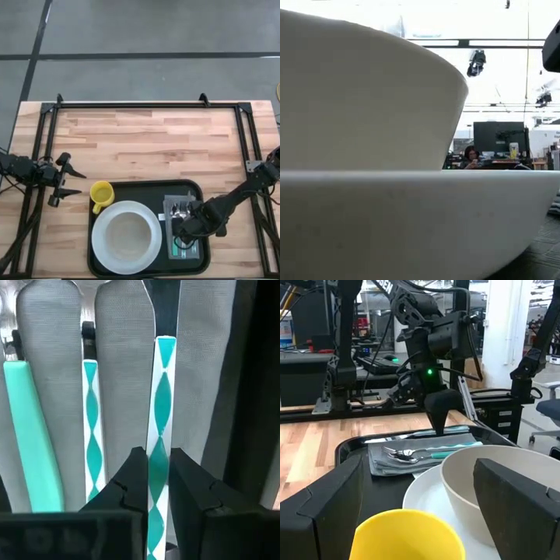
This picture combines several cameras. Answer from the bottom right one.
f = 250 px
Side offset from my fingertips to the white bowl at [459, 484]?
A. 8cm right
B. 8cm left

A.

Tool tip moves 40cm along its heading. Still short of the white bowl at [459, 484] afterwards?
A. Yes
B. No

B.

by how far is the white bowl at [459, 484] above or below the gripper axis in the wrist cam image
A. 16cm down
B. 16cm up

A.

